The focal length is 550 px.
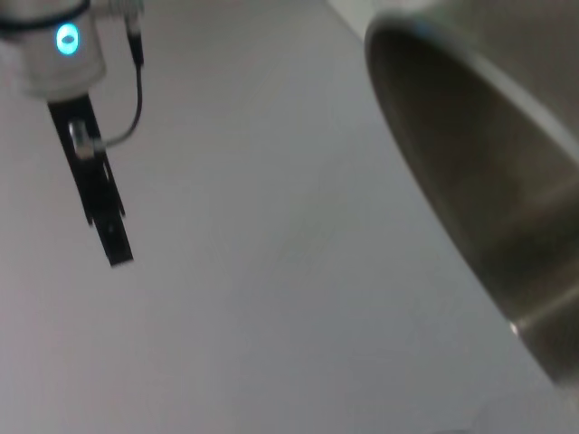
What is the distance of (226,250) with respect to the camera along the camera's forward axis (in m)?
0.49

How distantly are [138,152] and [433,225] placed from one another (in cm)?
28.3

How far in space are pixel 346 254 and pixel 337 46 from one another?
21.6 cm

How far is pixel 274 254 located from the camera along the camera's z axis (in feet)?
1.61

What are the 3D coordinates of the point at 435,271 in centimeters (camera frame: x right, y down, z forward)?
(13.1, 4.5, 47.6)

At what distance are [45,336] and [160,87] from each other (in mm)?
257

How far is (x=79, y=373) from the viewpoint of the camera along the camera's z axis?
1.533ft

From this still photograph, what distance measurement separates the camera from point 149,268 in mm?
492

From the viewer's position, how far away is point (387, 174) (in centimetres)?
50.7

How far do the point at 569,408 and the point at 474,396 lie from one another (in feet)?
0.23

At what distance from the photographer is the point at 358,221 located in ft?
1.62

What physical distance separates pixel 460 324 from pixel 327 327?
0.362ft

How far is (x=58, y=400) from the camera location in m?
0.46

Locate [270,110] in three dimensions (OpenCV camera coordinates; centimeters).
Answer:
(-1.3, -10.6, 53.5)

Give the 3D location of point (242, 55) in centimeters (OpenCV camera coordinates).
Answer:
(-4.1, -16.5, 55.7)

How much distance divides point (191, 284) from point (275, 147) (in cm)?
15.0

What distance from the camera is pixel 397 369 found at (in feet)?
1.49

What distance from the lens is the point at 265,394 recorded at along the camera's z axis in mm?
454
